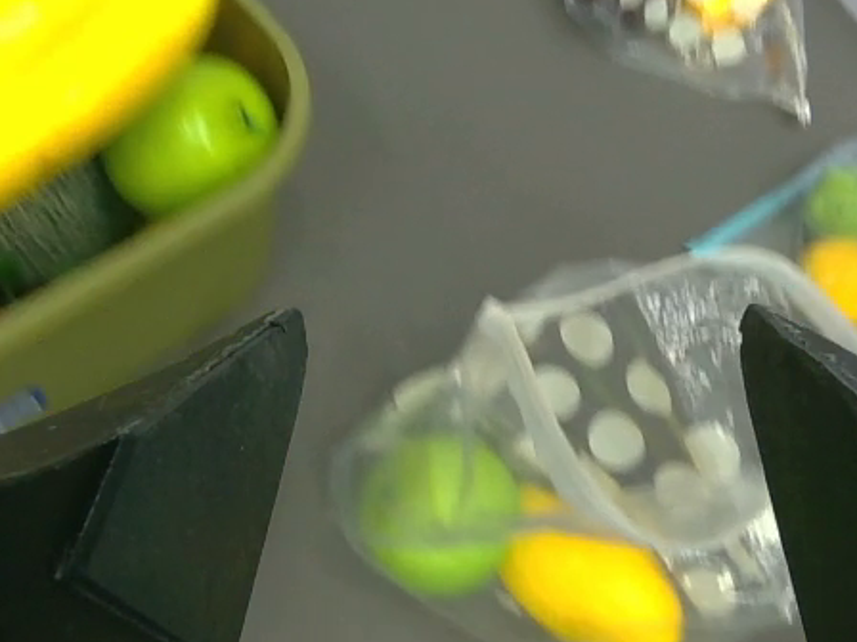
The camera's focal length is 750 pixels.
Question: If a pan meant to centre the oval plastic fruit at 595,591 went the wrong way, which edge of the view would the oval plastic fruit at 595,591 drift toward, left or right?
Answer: right

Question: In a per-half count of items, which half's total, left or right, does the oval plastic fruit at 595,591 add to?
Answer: right

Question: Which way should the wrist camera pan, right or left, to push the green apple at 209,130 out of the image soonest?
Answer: right

